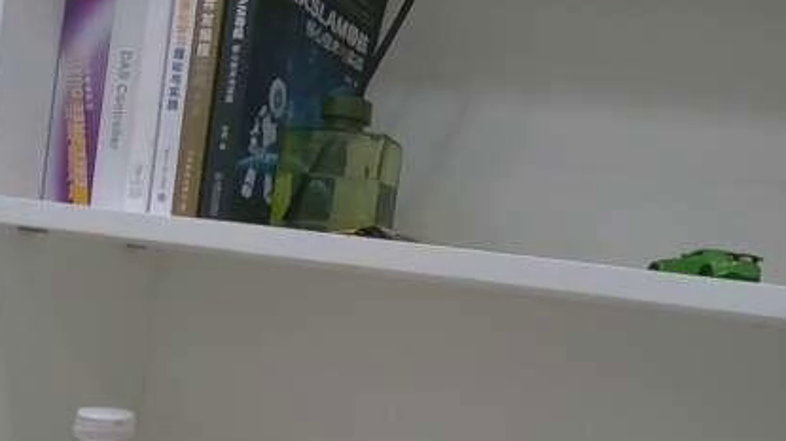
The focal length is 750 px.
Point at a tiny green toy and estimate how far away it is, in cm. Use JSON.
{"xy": [724, 264], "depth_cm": 47.6}
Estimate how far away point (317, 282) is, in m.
0.712
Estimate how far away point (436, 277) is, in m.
0.464
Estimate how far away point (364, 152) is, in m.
0.570
